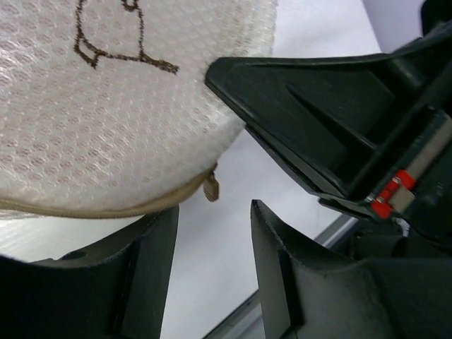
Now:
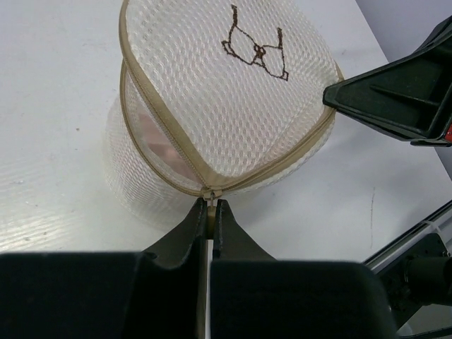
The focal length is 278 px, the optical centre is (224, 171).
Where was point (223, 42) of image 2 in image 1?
out of view
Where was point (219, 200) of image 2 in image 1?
on the gripper
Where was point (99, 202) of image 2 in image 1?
out of view
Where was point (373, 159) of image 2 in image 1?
hidden
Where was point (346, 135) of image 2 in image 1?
hidden
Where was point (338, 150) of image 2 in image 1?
hidden
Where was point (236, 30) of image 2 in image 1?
out of view
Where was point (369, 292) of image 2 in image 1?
on the gripper
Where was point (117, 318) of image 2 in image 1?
on the gripper
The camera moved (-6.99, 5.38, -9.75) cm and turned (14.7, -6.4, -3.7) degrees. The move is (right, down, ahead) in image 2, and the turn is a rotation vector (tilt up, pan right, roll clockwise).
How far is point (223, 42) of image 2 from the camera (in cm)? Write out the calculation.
In image 1: out of view, so can't triangulate
Depth ≈ 16.3 cm
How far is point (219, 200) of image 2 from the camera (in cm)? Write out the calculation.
In image 1: it moves with the camera, so can't triangulate
Depth ≈ 13.9 cm
